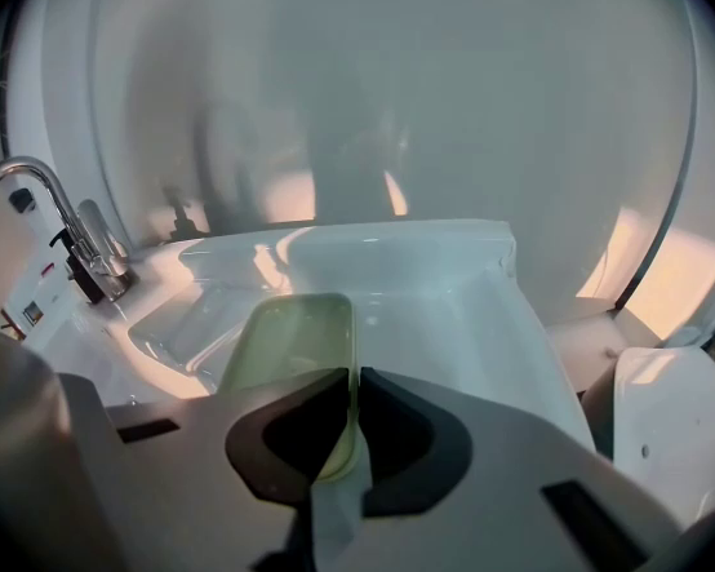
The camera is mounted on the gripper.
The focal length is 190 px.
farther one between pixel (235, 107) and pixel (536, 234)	Pixel (536, 234)
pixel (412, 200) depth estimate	257 millimetres
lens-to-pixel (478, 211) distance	251 millimetres
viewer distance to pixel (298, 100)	185 millimetres
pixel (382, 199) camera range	261 millimetres
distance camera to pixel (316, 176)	250 millimetres
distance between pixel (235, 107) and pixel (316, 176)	166 millimetres
